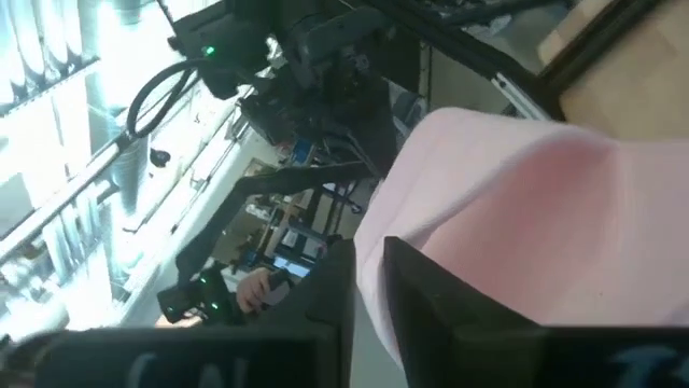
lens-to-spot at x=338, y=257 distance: 0.1 metres
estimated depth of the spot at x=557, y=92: 0.6 metres
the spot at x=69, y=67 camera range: 2.3 metres
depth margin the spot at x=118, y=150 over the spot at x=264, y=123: 2.1 metres
